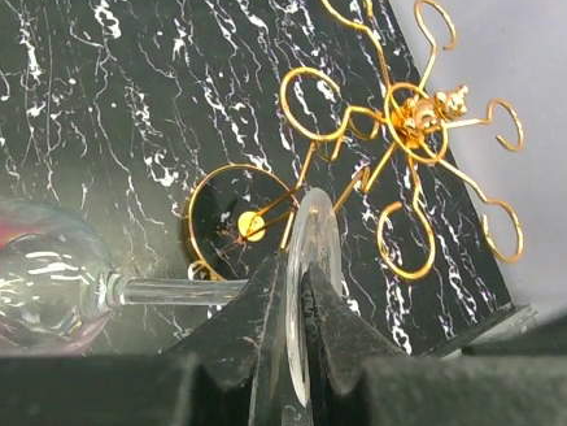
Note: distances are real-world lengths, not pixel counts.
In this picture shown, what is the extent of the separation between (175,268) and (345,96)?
393 millimetres

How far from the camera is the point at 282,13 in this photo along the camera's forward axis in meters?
0.763

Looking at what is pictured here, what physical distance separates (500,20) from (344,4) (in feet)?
0.841

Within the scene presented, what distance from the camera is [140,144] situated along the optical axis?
0.580 meters

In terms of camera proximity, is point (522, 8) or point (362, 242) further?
point (522, 8)

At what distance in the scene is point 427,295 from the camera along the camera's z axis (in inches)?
29.52

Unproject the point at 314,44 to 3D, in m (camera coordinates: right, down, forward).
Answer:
(0.049, -0.260, 0.781)

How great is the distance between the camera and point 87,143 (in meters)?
0.548

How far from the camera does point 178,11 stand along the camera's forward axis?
26.08 inches

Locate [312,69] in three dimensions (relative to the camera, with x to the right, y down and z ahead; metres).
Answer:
(0.043, -0.216, 0.761)

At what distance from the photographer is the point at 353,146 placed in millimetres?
761

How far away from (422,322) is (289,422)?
0.258 metres

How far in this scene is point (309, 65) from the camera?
76.1 centimetres

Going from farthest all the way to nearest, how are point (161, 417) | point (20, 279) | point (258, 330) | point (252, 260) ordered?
point (252, 260) > point (20, 279) > point (258, 330) > point (161, 417)

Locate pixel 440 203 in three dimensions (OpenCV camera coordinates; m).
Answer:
(0.259, -0.016, 0.828)

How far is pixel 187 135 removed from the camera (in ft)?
2.020

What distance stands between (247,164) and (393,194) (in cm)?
25.1

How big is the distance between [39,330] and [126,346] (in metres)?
0.357

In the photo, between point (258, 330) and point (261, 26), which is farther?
point (261, 26)

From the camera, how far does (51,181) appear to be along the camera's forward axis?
516 mm

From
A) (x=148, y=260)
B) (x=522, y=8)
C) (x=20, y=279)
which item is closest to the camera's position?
(x=20, y=279)

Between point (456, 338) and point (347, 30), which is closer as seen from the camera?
point (456, 338)

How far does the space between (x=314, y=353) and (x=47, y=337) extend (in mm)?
123
